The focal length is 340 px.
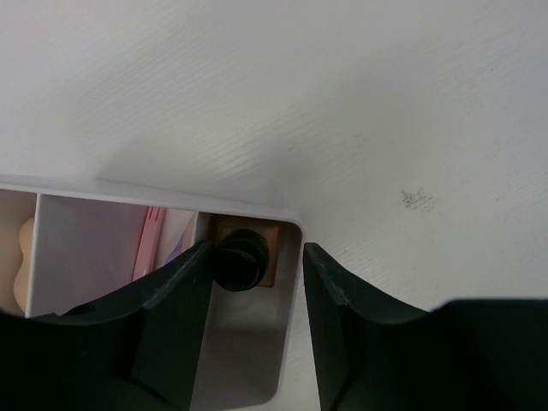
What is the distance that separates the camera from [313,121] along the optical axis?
8.58 inches

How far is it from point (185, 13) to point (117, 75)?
0.060 m

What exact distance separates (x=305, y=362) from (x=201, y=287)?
0.144 meters

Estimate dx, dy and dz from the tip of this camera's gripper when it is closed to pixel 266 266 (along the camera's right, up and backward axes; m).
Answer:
(0.004, -0.006, 0.011)

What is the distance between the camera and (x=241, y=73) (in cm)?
21.6

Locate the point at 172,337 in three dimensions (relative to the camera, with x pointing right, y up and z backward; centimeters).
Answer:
(-2.7, -3.5, -9.1)

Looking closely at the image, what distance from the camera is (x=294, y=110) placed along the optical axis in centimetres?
21.7

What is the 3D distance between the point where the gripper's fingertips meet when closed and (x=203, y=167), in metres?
0.095

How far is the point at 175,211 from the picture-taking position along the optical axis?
0.720 feet

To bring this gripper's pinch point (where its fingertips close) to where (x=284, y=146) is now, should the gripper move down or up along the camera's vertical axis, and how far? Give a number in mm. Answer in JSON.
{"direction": "up", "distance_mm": 59}

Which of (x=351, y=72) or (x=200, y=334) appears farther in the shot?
(x=351, y=72)

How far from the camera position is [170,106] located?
0.219m

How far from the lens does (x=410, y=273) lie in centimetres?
22.8

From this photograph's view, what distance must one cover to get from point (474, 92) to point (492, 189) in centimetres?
6.4

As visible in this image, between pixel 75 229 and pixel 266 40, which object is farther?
pixel 266 40

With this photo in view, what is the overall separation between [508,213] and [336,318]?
204mm

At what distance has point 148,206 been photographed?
0.215 metres

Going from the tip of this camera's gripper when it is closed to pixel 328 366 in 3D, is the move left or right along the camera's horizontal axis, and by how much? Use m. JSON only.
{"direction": "right", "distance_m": 0.021}

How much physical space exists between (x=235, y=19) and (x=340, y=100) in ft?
0.279

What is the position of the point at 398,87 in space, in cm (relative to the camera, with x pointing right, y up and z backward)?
(8.2, 7.9, -21.4)

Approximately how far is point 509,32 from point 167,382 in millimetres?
267

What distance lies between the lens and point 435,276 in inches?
8.97

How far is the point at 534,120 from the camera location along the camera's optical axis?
0.214 m

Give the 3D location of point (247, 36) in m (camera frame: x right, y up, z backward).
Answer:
(-0.015, 0.112, -0.213)

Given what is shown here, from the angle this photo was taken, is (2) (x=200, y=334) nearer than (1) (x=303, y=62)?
Yes
